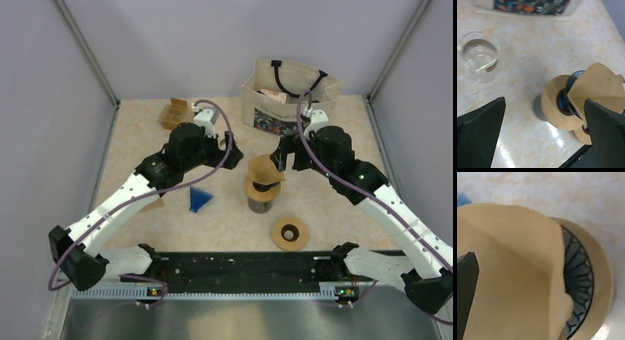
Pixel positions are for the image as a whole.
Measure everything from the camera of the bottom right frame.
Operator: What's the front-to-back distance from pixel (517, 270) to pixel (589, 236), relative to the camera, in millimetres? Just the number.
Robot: 37
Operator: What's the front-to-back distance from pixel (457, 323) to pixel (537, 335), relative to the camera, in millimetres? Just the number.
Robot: 61
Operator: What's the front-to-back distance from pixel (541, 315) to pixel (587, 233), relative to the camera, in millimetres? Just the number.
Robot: 76
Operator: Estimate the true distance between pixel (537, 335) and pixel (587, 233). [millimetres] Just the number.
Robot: 115
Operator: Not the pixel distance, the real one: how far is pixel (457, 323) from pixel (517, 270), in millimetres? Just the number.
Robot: 111
